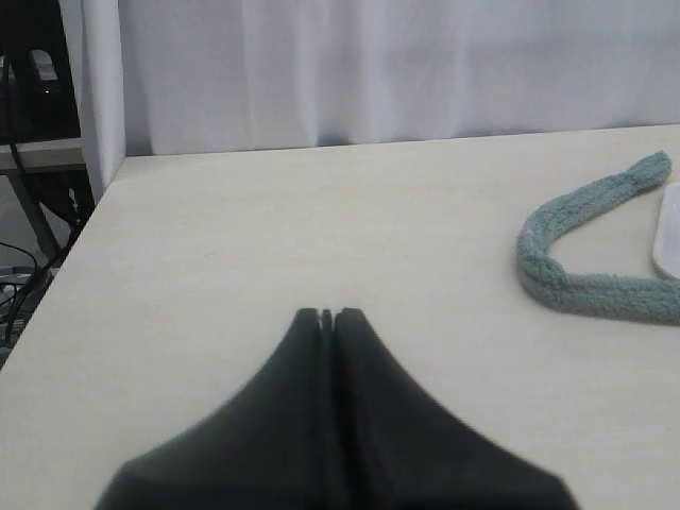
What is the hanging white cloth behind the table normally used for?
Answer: Screening off or covering an area
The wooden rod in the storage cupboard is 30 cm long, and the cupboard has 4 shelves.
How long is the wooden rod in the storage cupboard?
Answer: The wooden rod is 30 cm long.
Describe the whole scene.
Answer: A pale tabletop fills most of the view, with a white cloth hanging behind it and dark gripper fingers at the bottom. A bent, fuzzy blue-green strip lies on the right side of the table, next to a white object cut off by the edge of the photo. On the left, there is some black equipment and dark cables beyond the table.
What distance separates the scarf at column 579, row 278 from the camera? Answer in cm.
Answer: ~39 cm.
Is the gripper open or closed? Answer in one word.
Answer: Closed
